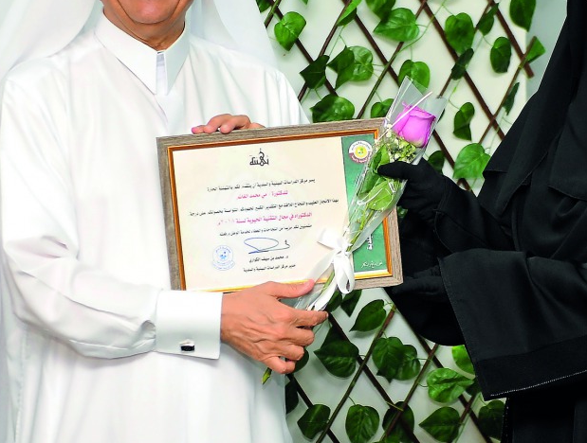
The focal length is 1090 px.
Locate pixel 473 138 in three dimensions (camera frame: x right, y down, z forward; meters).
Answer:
(0.40, -0.19, 2.42)

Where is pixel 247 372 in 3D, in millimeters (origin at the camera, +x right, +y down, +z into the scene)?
(-68, 230, 1666)

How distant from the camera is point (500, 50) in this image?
237 centimetres

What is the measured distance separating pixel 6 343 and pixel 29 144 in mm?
329

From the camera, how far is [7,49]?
1730mm

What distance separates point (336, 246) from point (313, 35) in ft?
2.62

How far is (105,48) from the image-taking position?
5.71ft

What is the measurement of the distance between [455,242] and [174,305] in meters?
0.50

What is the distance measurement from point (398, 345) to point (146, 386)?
85 centimetres

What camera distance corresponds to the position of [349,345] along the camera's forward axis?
90.5 inches

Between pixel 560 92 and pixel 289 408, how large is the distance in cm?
94

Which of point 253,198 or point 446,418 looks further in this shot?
point 446,418

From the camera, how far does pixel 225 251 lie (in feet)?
5.26

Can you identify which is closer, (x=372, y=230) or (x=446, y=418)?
(x=372, y=230)

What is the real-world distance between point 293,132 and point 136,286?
316 mm

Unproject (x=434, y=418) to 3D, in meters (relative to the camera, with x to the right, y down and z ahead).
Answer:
(0.31, 0.44, 2.37)

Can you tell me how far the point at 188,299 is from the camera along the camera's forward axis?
1.57 metres

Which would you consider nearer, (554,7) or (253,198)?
(253,198)

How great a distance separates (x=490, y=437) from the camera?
248 cm

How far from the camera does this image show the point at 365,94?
2.32m

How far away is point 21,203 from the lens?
161cm
